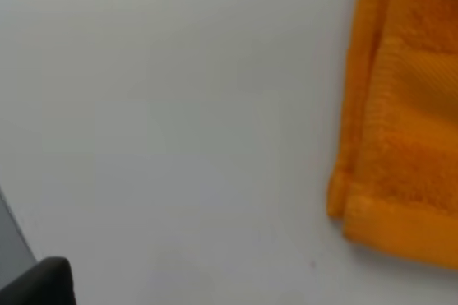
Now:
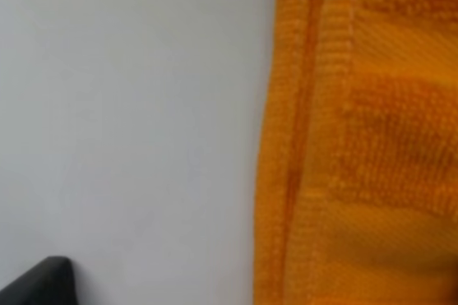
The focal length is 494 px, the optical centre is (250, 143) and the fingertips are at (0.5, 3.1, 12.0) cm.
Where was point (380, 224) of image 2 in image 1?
[438, 69]
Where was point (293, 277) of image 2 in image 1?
[370, 112]
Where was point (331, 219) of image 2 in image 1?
[402, 63]
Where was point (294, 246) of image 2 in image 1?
[373, 86]
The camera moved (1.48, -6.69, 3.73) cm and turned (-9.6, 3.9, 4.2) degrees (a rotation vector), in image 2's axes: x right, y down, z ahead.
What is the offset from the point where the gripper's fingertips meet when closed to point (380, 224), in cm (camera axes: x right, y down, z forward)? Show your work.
Same point in image 1: (438, 69)
Lens distortion: small
Without the rotation = (438, 69) rotated by (9.6, -3.9, -4.2) degrees = (398, -29)
Disparity in y = -29 − 224 = -253 px
Pixels from centre = -29 − 143 = -172 px
Depth = (focal length × move down − pixels from centre × move ahead) / disparity = (494 × (-6.69) − (-172) × 3.73) / (-253) = (-3304.86 − (-641.56)) / (-253) = -2663.3 / (-253) = 10.5 cm
Right of the camera = (x − centre x) × depth / focal length = (380 − 250) × 10.5 / 494 = 2.8 cm
Down from the camera = (y − centre y) × depth / focal length = (224 − 143) × 10.5 / 494 = 1.7 cm
From the fingertips = (right, down, depth) − fingertips = (2.8, 1.7, 10.5) − (0.5, 3.1, 12.0) = (2.3, -1.4, -1.5) cm
Would the fingertips close on that exact spot? no
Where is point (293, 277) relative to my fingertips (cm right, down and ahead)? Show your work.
Same point in image 1: (370, 112)
Lens distortion: small
Without the rotation = (370, 112) rotated by (9.6, -3.9, -4.2) degrees = (332, 21)
Disparity in y = 21 − 277 = -256 px
Pixels from centre = 21 − 143 = -122 px
Depth = (focal length × move down − pixels from centre × move ahead) / disparity = (494 × (-6.69) − (-122) × 3.73) / (-256) = (-3304.86 − (-455.06)) / (-256) = -2849.8 / (-256) = 11.1 cm
Right of the camera = (x − centre x) × depth / focal length = (293 − 250) × 11.1 / 494 = 1.0 cm
Down from the camera = (y − centre y) × depth / focal length = (277 − 143) × 11.1 / 494 = 3.0 cm
From the fingertips = (right, down, depth) − fingertips = (1.0, 3.0, 11.1) − (0.5, 3.1, 12.0) = (0.5, -0.1, -0.9) cm
Would the fingertips close on that exact spot? yes
